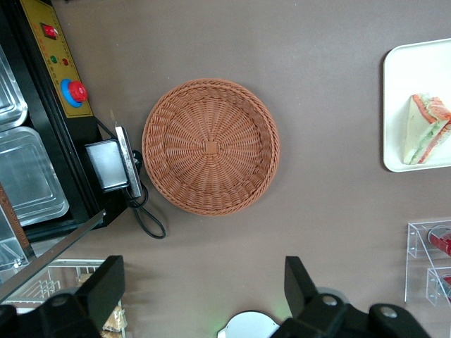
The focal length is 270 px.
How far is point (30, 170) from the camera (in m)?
0.559
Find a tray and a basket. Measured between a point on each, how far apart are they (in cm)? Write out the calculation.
Tray: at (395, 106), depth ≈ 58.0 cm
Basket: at (209, 146), depth ≈ 60.9 cm
Offset across the image ≈ 40.8 cm
Depth offset = 60.9 - 58.0 = 2.9 cm
Total distance = √(offset across the image² + depth offset²) = √(40.8² + 2.9²) = 40.9 cm
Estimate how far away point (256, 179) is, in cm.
60.8
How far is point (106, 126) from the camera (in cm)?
63.0
